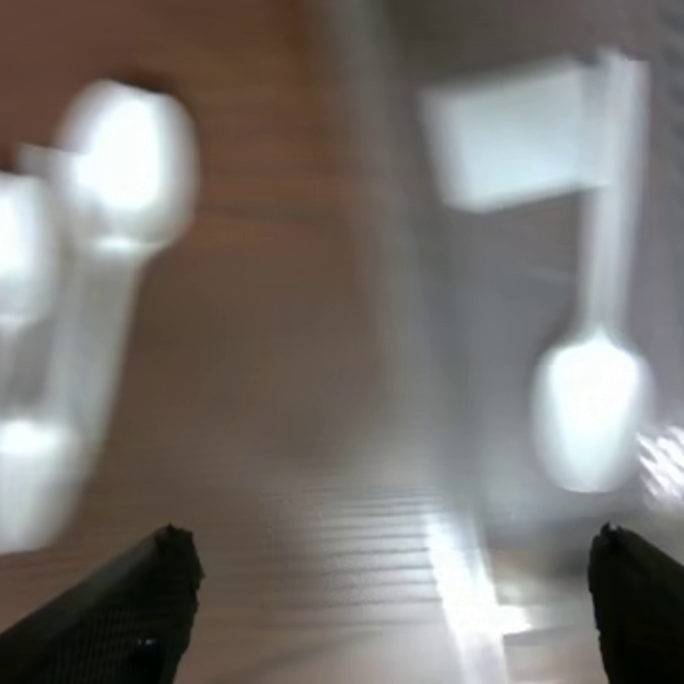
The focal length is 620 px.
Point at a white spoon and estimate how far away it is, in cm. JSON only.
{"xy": [591, 377], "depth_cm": 25.9}
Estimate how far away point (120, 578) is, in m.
0.073
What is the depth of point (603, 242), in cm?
24.8
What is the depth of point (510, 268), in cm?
25.2
